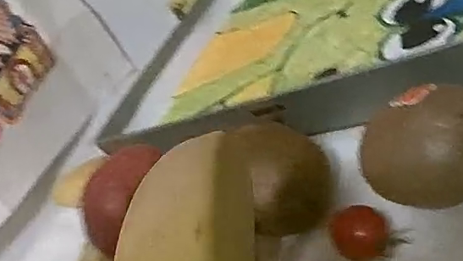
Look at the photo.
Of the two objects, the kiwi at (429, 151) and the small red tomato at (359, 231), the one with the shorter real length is the small red tomato.
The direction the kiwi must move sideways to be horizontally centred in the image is left.
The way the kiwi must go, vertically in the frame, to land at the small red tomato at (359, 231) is down.
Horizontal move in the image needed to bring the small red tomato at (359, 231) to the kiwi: right.
